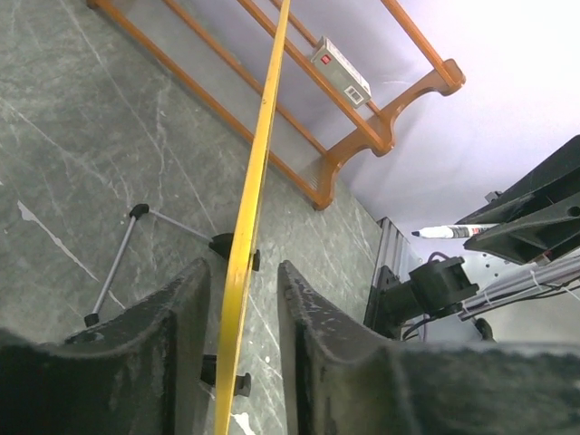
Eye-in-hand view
Q1. What's the range from the camera to the surface at column 502, row 80, in inches? Don't use digits.
A1. Thirty inches

Q2. What's the range from the camera to the surface at column 463, row 52, in inches? Don't use digits.
A2. Thirty inches

Q3. What's the range from the camera to the surface at column 209, row 73, in inches? Don't use digits.
A3. Twenty-seven inches

Q4. What's the range from the camera to the surface at column 213, row 20, in inches? Don't use digits.
A4. Thirty-three inches

Q5. What's the range from the camera to the surface at column 452, row 140, in inches? Don't use digits.
A5. Thirty-three inches

Q6. What's the range from the camera to the surface at column 104, row 249, in inches? Don't use digits.
A6. Fifteen inches

Q7. is the surface at column 215, row 82 further away than 17 inches from cam
Write 1 for yes and 0 for no.
A7. 1

Q8. Between the surface at column 452, row 140 and the surface at column 463, row 52, what's the distance, in inches? Don't use digits.
A8. Seven inches

